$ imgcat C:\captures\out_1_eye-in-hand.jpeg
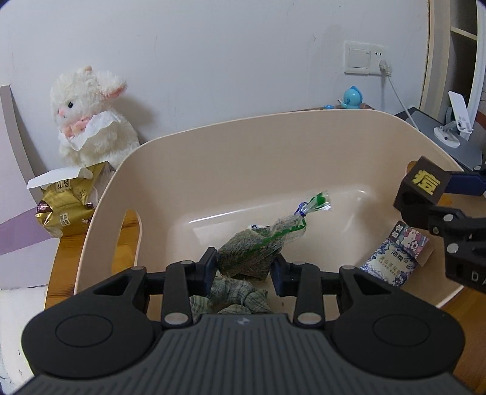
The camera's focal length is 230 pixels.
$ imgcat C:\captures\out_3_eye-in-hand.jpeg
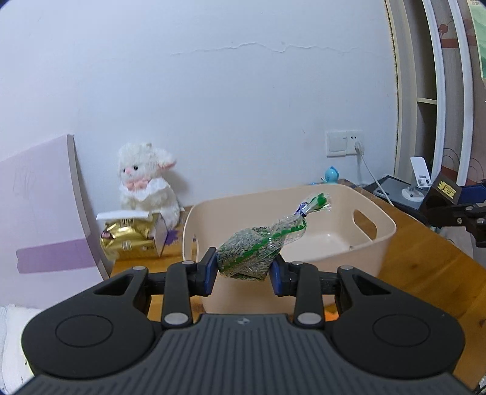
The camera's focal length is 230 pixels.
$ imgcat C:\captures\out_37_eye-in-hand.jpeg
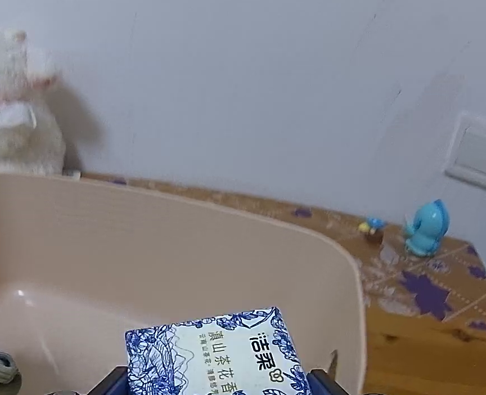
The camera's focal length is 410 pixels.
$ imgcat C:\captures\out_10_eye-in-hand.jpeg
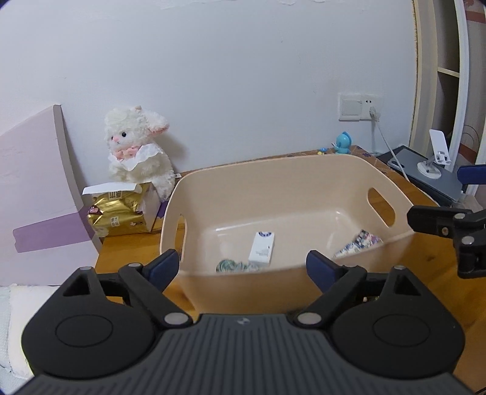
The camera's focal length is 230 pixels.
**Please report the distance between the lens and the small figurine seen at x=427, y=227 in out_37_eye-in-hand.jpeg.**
48.3cm

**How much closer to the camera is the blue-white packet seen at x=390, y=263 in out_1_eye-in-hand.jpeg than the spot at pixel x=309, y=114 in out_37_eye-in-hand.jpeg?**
34.6cm

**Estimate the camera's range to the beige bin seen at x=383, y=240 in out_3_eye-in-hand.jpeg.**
25.0cm

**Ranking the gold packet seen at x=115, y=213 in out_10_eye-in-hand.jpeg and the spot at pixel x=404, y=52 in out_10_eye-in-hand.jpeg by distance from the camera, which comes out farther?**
The spot at pixel x=404, y=52 in out_10_eye-in-hand.jpeg

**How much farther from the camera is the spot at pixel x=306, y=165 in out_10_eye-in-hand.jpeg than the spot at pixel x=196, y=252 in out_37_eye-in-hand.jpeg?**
7.2cm

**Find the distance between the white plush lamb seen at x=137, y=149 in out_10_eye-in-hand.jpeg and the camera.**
45.2cm

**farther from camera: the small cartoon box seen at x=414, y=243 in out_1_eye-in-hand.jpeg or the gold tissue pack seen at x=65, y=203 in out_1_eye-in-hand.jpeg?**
The gold tissue pack

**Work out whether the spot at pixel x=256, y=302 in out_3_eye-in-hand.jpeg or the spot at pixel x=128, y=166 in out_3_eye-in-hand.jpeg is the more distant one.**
The spot at pixel x=128, y=166 in out_3_eye-in-hand.jpeg

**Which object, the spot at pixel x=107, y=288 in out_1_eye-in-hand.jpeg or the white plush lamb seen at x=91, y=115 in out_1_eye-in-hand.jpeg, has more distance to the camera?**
The white plush lamb seen at x=91, y=115 in out_1_eye-in-hand.jpeg

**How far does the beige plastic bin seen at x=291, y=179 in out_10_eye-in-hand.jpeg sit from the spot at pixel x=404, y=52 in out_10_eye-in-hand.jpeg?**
72.1cm

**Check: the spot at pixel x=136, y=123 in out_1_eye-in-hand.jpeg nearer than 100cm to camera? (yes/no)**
Yes

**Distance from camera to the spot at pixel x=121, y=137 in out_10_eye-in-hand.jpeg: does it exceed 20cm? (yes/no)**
Yes

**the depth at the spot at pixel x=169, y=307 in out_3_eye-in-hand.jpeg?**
6.6cm

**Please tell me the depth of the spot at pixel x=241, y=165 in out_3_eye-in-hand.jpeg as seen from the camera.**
68.6cm

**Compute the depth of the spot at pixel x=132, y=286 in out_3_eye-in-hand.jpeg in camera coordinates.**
7.7cm

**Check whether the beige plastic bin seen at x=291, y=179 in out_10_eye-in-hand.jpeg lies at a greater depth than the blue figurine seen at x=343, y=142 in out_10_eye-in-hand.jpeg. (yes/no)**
No

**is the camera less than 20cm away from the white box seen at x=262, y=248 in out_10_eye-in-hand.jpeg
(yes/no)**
No

